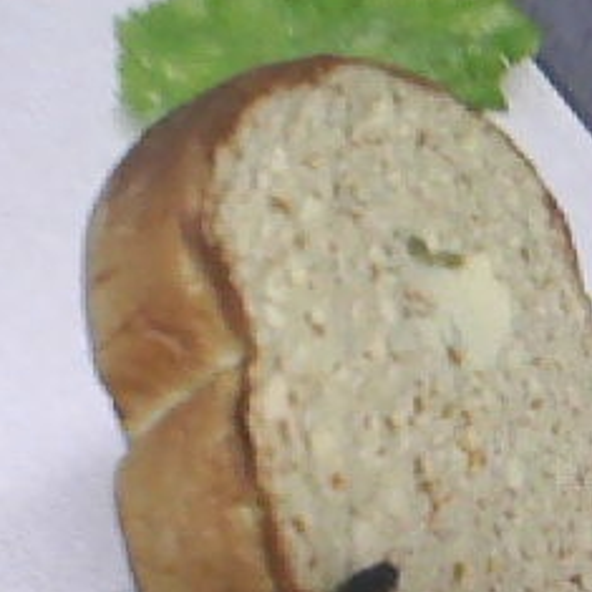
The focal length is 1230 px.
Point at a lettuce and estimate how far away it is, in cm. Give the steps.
Pixel: (409, 1)
Opposite edges: (118, 19), (511, 2)
Span in the image = √((511 - 118)² + (19 - 2)²) = 393 px
Real span ≈ 12.8 cm
Distance = focal length × real span / span in the image = 1230 × 12.8 / 393 = 40.1 cm
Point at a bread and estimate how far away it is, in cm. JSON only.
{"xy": [353, 358], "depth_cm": 13.5}
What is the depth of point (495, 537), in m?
0.151
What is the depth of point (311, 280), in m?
0.132
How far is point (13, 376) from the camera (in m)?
0.329
